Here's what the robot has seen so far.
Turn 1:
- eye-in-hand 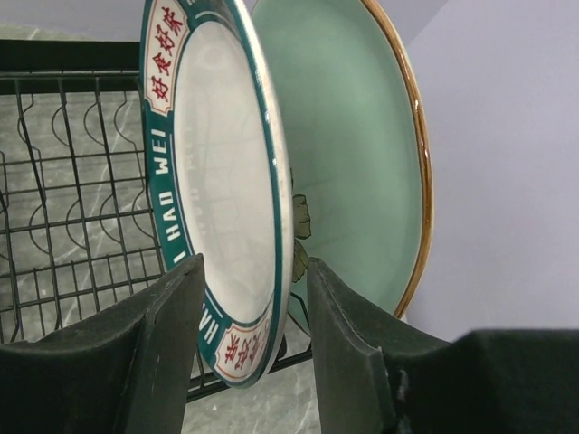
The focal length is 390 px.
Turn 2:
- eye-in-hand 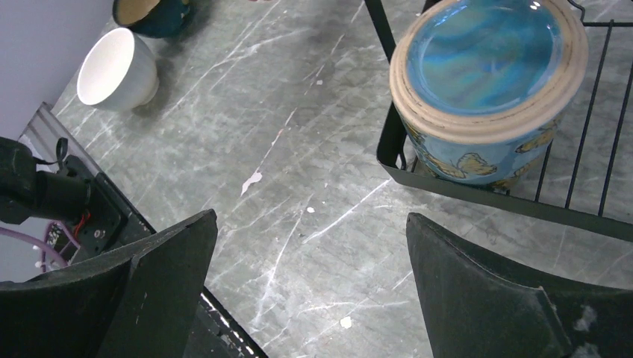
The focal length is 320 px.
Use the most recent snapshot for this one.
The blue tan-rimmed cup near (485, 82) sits 14.3 centimeters from the camera.
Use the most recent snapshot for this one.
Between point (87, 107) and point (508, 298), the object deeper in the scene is point (87, 107).
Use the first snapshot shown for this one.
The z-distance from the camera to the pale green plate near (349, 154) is 18.0 centimeters.
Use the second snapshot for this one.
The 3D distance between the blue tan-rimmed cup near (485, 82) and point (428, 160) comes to 6.5 centimeters.
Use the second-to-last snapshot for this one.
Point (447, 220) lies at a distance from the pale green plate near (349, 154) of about 41.5 centimeters.
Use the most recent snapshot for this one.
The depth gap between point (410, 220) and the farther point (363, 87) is 19.3 centimeters.
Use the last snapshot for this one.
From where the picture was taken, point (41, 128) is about 59.7 centimeters away.
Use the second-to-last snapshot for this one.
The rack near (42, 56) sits 43.8 centimeters from the camera.
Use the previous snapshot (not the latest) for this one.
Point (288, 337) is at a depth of 49.1 centimeters.
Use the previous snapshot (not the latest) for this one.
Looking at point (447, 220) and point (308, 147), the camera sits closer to point (308, 147).
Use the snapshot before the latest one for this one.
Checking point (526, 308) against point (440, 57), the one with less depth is point (526, 308).
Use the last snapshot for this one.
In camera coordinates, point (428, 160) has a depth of 19.9 centimeters.
